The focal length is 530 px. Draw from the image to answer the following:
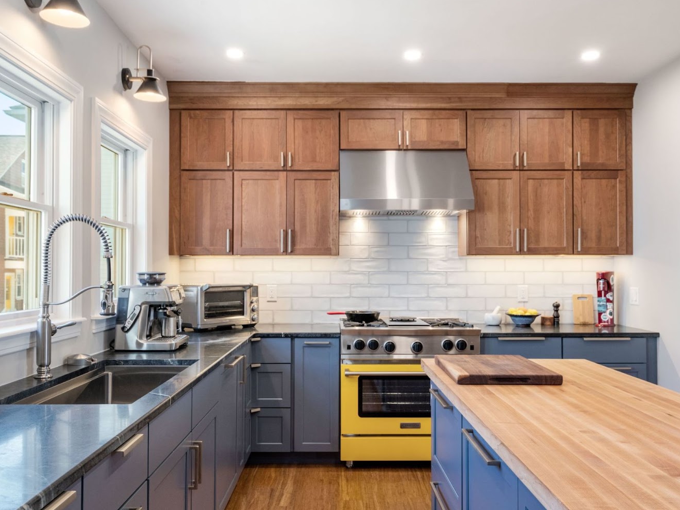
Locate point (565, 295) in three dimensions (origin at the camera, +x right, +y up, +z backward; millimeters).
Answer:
(1793, -322, -4190)

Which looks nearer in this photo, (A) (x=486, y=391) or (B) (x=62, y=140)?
(A) (x=486, y=391)

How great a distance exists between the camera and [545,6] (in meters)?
2.72

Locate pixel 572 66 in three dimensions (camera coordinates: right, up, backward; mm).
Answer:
(1582, 1278, -3561)

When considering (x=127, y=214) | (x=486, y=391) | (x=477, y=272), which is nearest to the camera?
(x=486, y=391)

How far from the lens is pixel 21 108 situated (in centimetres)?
232

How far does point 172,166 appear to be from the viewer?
12.9 ft

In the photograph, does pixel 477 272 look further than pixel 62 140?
Yes

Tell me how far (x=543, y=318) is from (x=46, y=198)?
11.2 ft

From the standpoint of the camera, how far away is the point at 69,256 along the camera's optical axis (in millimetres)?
2464

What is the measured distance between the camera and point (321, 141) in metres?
3.91

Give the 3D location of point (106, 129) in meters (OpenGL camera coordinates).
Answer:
(-1.27, 0.68, -2.92)

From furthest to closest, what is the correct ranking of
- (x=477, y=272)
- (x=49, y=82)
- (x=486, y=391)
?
(x=477, y=272), (x=49, y=82), (x=486, y=391)

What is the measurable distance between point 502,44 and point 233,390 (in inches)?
101

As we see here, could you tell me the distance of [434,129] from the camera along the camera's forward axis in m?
3.91

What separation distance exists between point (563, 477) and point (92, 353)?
2.34 m

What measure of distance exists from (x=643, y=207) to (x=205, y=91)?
3291 millimetres

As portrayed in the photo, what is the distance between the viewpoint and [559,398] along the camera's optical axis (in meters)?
1.63

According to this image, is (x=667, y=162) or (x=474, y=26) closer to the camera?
(x=474, y=26)

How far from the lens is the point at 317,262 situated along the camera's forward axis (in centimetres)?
421

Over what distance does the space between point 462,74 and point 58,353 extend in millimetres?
3006

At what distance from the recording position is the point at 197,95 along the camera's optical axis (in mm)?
3922

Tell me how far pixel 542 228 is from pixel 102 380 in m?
3.05
